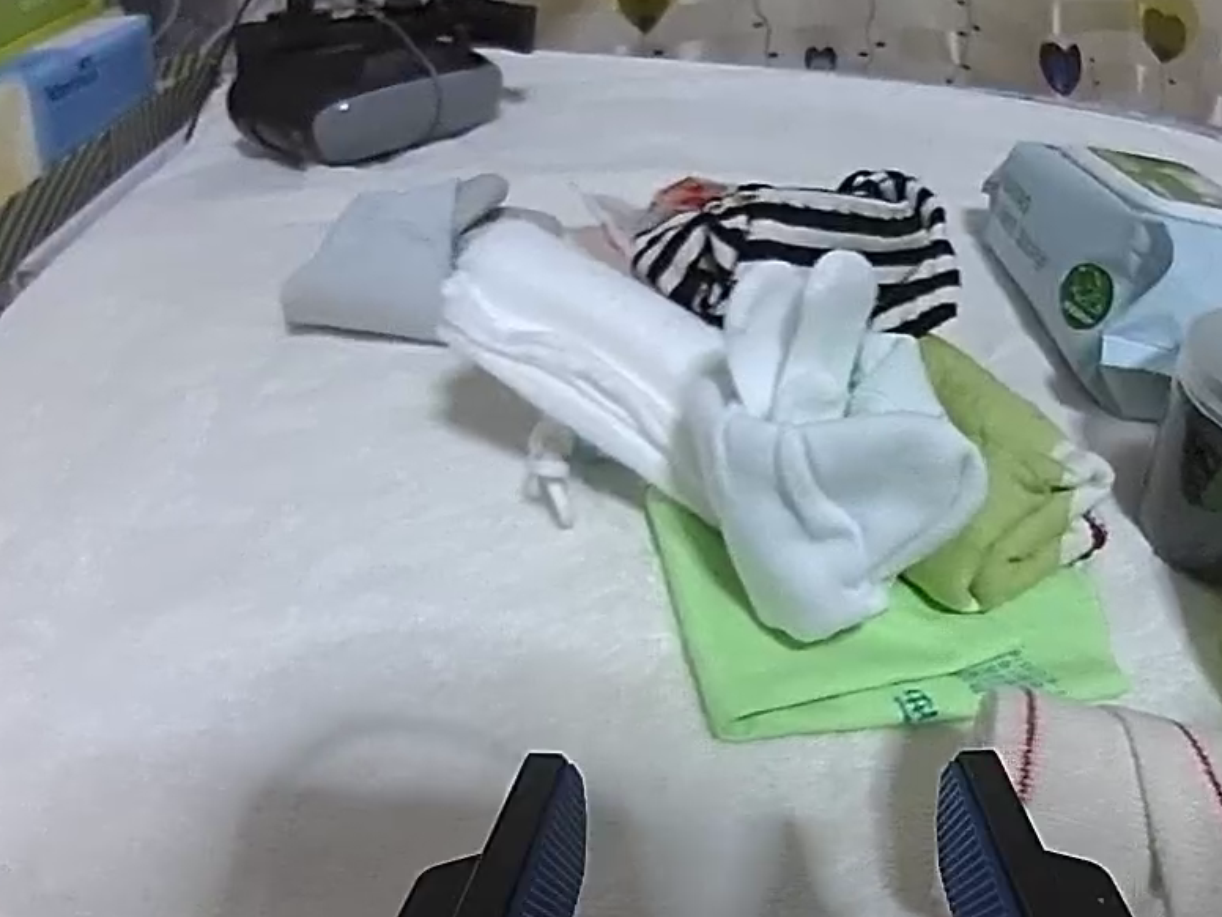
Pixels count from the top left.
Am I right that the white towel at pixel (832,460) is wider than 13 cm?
No
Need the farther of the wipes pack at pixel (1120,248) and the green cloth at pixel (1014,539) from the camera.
wipes pack
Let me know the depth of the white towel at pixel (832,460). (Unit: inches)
7.6
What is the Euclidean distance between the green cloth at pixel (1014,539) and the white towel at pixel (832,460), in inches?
2.3
